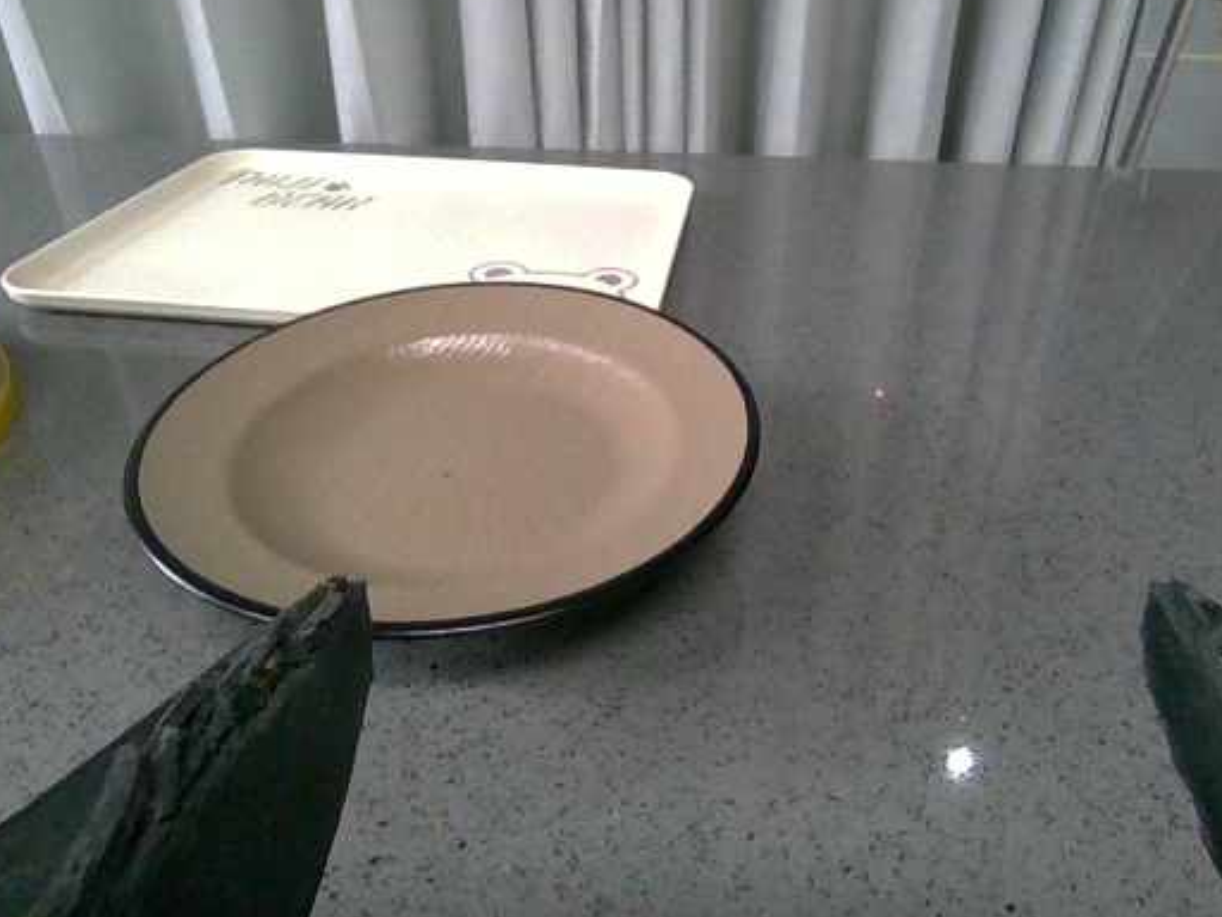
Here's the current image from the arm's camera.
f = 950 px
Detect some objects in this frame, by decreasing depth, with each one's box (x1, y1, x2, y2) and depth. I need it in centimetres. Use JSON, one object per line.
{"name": "white rectangular tray", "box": [2, 150, 692, 322], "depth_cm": 63.1}
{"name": "brown plate", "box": [124, 284, 759, 635], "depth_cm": 38.3}

